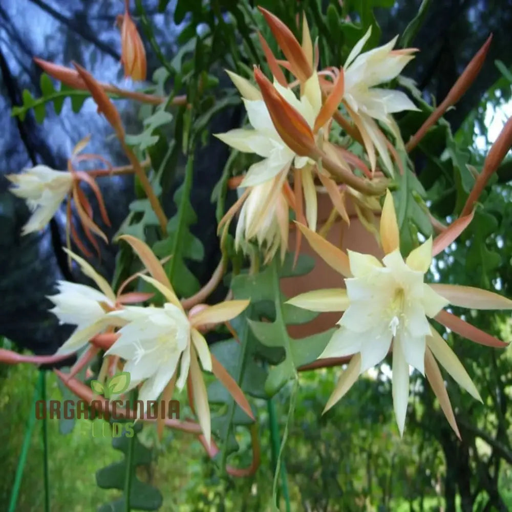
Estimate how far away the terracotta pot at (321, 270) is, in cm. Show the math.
Edges: (365, 227), (290, 334)
True span ~ 15.7 cm
Span in the image = sqrt((365 - 290)**2 + (334 - 227)**2) = 131 px
Focal length ~ 470 px
Depth = focal length * true span / span in the image = 470 * 15.7 / 131 = 56.3 cm
